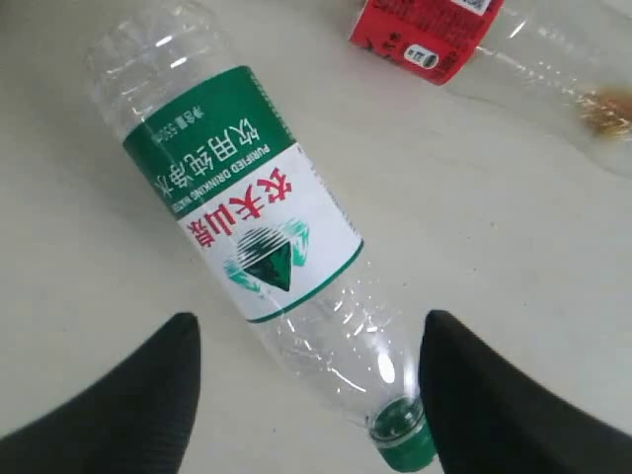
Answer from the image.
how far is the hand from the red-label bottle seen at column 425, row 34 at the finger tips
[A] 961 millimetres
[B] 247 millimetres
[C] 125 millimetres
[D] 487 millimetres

C

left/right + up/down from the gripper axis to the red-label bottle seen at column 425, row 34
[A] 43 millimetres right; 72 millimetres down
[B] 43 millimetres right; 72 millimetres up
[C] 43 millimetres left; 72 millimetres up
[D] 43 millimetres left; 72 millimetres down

B

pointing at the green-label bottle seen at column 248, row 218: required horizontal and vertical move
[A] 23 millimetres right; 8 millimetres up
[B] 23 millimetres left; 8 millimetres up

B

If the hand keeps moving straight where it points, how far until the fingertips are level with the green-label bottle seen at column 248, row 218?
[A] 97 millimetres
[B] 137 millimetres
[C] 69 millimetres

C

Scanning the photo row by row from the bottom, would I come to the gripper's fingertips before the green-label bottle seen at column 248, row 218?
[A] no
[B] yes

B

